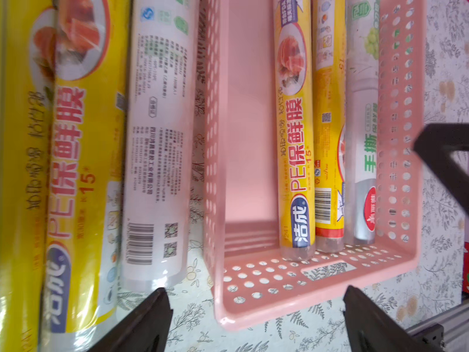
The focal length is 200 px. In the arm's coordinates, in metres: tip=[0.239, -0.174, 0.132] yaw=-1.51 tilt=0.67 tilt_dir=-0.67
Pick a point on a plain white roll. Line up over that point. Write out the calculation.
Plain white roll: pixel (160, 152)
Where the gripper would land: (208, 238)
Error right in the picture ≈ -0.043 m
Error up in the picture ≈ 0.071 m
Picture right, in the arm's axes = (cos(yaw), sin(yaw)) = (cos(-1.51), sin(-1.51)) = (0.061, -0.998)
Picture up, in the arm's axes = (-sin(yaw), cos(yaw)) = (0.998, 0.061)
Move = error right × picture right + error up × picture up = -0.043 × (0.061, -0.998) + 0.071 × (0.998, 0.061) = (0.068, 0.047) m
New position = tip + move = (0.239, -0.174) + (0.068, 0.047) = (0.307, -0.127) m
Distance to move = √(0.068² + 0.047²) = 0.083 m
Already lined up (within 0.02 m)? 0.083 ≥ 0.02, so no
